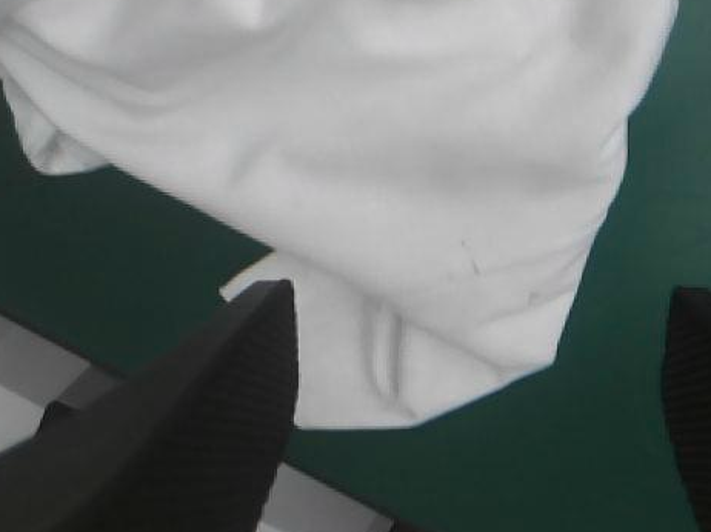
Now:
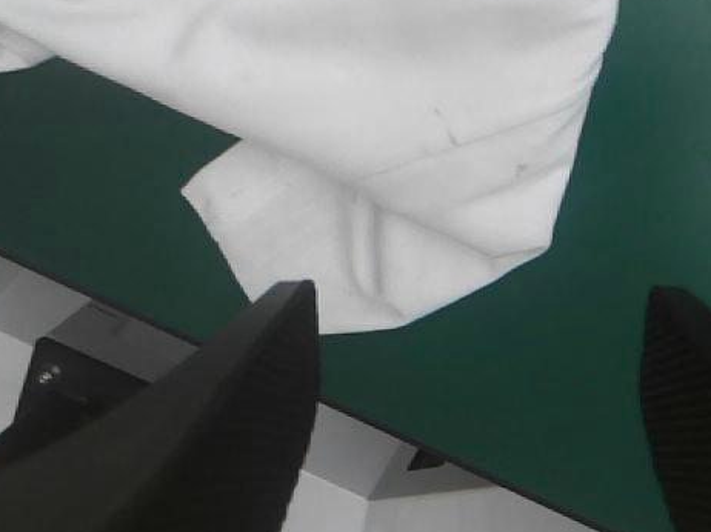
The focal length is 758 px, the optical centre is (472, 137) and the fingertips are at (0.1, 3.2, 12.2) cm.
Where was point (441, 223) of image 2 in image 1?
[458, 338]
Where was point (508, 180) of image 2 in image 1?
[521, 305]
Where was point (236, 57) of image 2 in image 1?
[287, 186]
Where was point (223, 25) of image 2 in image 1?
[279, 157]
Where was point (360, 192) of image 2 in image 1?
[384, 304]
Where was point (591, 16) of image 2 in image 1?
[603, 174]
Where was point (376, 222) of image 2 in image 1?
[397, 331]
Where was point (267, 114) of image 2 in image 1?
[309, 235]
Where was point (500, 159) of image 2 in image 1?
[516, 287]
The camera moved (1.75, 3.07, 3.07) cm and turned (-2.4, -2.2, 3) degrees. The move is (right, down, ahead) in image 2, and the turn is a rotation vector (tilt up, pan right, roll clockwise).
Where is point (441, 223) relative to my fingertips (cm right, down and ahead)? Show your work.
Match in image 1: (458, 338)
Lens distortion: small
Without the rotation = (458, 338) rotated by (2.4, 2.2, -3) degrees = (497, 304)
Disparity in y = 304 - 223 = 81 px
Pixels from centre = 304 - 137 = 167 px
Depth = (focal length × move down - pixels from centre × move ahead) / disparity = (758 × 3.07 - 167 × 3.07) / 81 = (2327.06 - 512.69) / 81 = 1814.37 / 81 = 22.4 cm
Right of the camera = (x - centre x) × depth / focal length = (441 - 472) × 22.4 / 758 = -0.9 cm
Down from the camera = (y - centre y) × depth / focal length = (223 - 137) × 22.4 / 758 = 2.5 cm
Offset = (right, down, depth) - fingertips = (-0.9, 2.5, 22.4) - (0.1, 3.2, 12.2) = (-1.0, -0.7, 10.2) cm
Is that point where the fingertips would close? no
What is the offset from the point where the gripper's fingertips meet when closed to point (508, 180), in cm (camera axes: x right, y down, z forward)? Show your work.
Match in image 1: (521, 305)
Lens distortion: small
Without the rotation = (521, 305) rotated by (2.4, 2.2, -3) degrees = (558, 269)
Disparity in y = 269 - 180 = 89 px
Pixels from centre = 269 - 137 = 132 px
Depth = (focal length × move down - pixels from centre × move ahead) / disparity = (758 × 3.07 - 132 × 3.07) / 89 = (2327.06 - 405.24) / 89 = 1921.82 / 89 = 21.6 cm
Right of the camera = (x - centre x) × depth / focal length = (508 - 472) × 21.6 / 758 = 1.0 cm
Down from the camera = (y - centre y) × depth / focal length = (180 - 137) × 21.6 / 758 = 1.2 cm
Offset = (right, down, depth) - fingertips = (1.0, 1.2, 21.6) - (0.1, 3.2, 12.2) = (0.9, -2.0, 9.4) cm
Is that point where the fingertips would close? no
